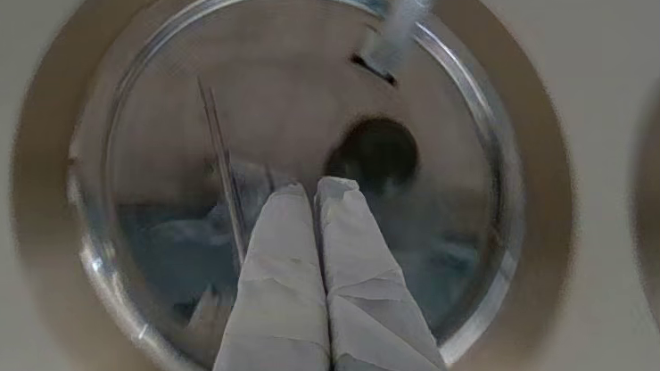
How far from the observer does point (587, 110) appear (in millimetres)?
389

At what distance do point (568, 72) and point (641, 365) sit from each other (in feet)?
0.601

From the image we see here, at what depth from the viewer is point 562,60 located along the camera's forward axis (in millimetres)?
397

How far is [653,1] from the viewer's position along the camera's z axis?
425 mm

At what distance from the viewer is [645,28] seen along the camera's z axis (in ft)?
1.368

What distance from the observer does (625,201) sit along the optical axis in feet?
1.226

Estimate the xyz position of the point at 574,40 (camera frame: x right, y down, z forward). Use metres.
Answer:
(0.156, -0.092, 0.403)

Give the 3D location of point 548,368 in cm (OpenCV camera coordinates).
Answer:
(12.0, 10.2, 32.9)

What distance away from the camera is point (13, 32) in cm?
30.5

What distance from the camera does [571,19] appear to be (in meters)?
0.407

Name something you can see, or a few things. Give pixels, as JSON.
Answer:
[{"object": "lid", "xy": [276, 84]}, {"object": "knob", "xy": [373, 157]}]

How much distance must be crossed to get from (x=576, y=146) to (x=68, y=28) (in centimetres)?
30.8

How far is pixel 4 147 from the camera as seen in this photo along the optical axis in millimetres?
283
